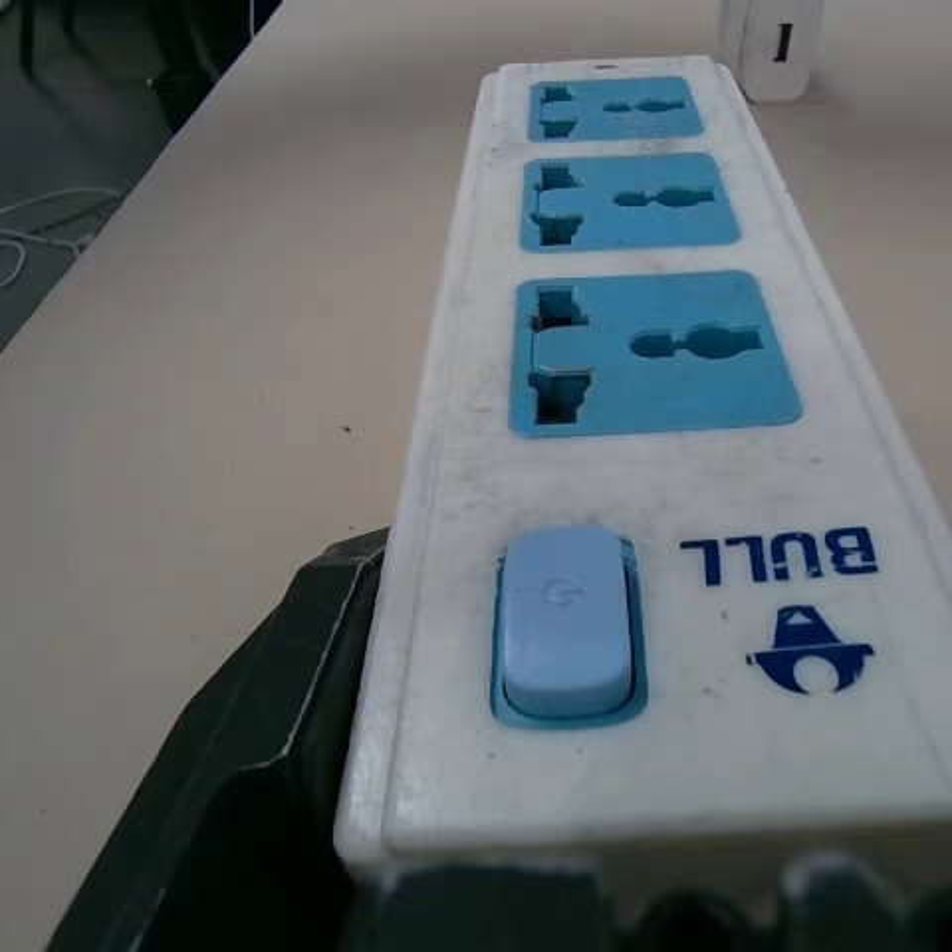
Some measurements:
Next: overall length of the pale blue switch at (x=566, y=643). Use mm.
16 millimetres
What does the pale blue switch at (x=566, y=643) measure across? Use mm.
10 millimetres
